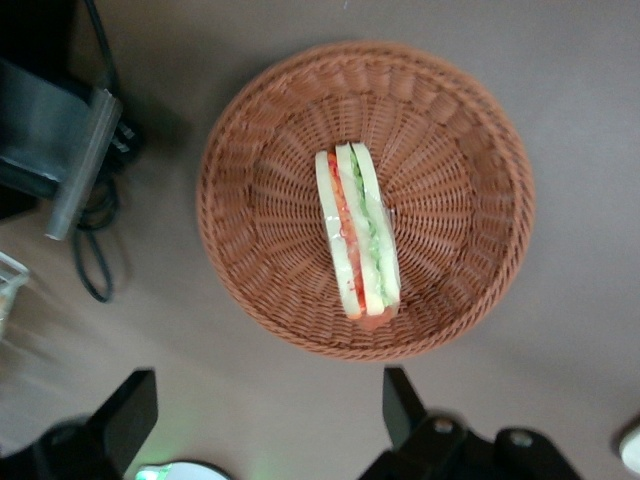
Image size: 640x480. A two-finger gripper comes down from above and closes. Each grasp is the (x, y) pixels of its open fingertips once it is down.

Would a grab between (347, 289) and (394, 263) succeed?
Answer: No

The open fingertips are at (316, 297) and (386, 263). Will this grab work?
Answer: No

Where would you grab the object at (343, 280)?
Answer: [[330, 273], [406, 266]]

